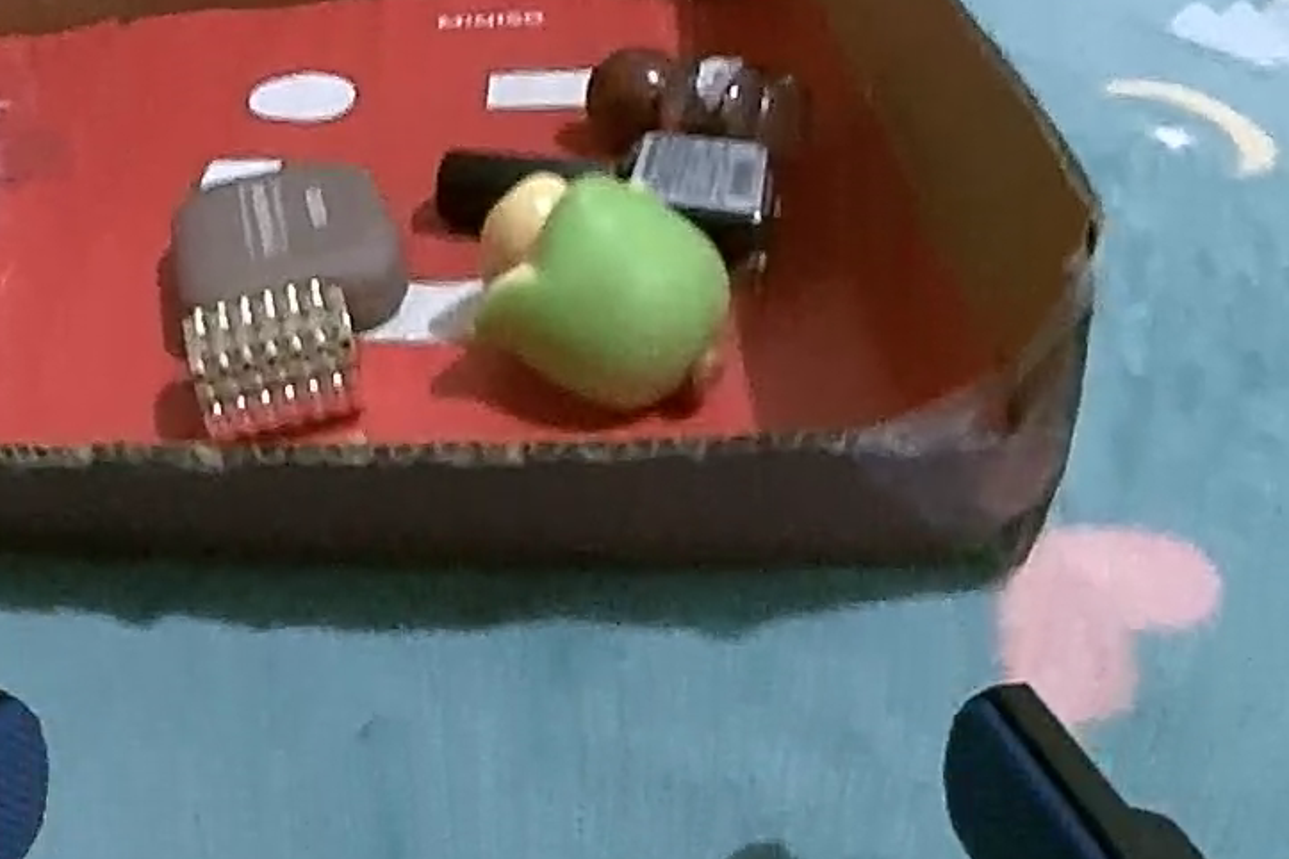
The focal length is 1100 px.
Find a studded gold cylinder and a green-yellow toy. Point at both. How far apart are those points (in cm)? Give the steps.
Studded gold cylinder: pixel (277, 360), depth ≈ 19.4 cm
Green-yellow toy: pixel (607, 289), depth ≈ 18.6 cm
Gap in the image plane ≈ 5.9 cm
Depth gap = 19.4 − 18.6 = 0.8 cm
Straight-line distance = √(gap in the image plane² + depth gap²) = √(5.9² + 0.8²) = 6.0 cm
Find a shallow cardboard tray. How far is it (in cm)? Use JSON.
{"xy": [205, 476], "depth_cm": 15.0}
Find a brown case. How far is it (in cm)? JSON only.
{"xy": [295, 236], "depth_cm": 22.3}
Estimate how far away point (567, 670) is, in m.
0.165
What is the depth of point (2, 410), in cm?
21.4
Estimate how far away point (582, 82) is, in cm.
31.5
